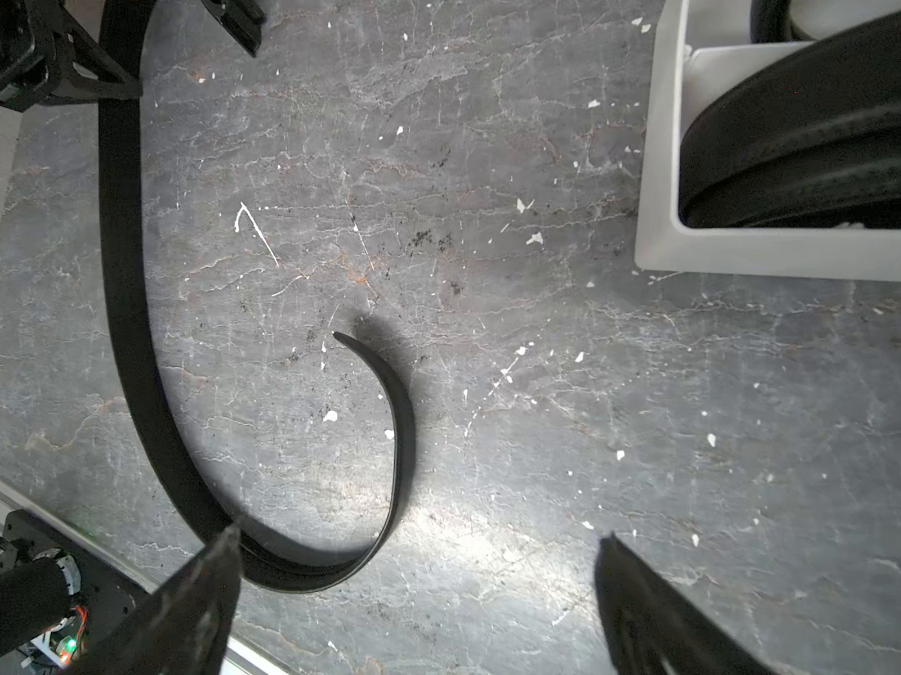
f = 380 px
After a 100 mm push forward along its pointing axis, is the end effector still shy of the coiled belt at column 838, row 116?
no
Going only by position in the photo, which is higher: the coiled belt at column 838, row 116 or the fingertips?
the coiled belt at column 838, row 116
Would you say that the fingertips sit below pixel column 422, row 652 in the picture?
no
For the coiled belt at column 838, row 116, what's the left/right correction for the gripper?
right by 134 mm
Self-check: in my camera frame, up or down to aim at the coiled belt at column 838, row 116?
up
